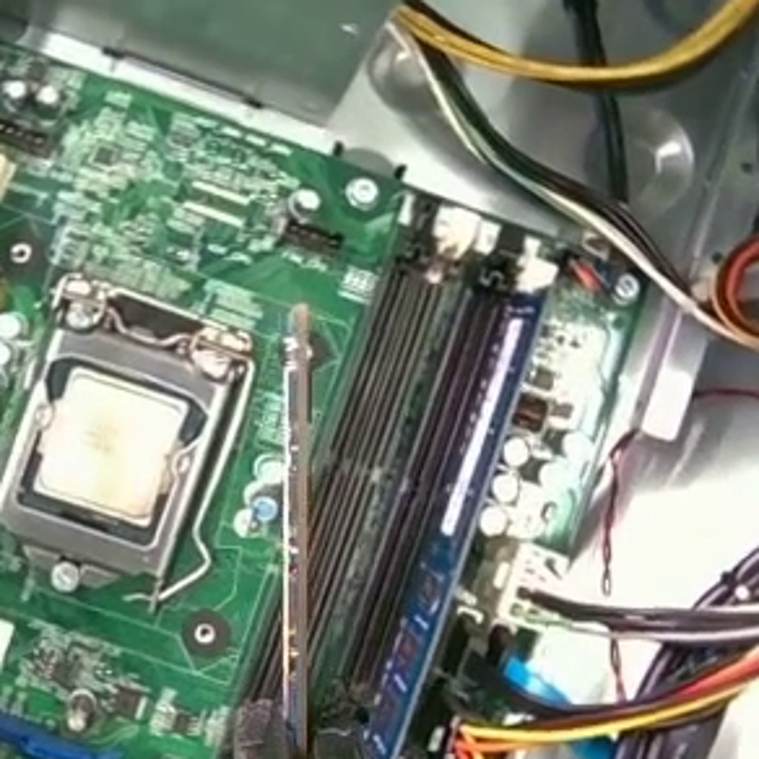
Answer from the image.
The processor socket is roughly 4.9 centimetres across.
